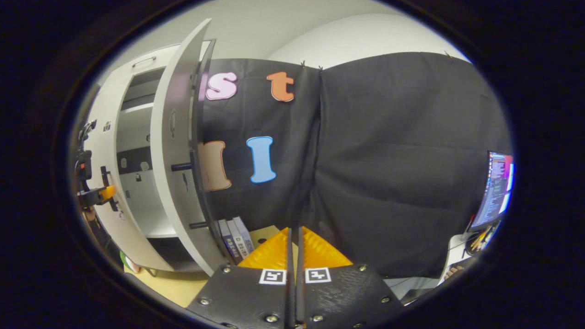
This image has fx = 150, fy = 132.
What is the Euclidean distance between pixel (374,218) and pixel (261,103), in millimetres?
Roughly 1007 millimetres.
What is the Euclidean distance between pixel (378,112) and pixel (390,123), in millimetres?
Roughly 107 millimetres.
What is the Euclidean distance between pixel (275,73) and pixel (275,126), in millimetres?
Roughly 471 millimetres.
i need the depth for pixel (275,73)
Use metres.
Roughly 0.874 metres.
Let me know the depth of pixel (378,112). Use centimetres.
Roughly 68.8 centimetres.
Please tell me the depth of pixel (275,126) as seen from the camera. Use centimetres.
Roughly 90.4 centimetres.
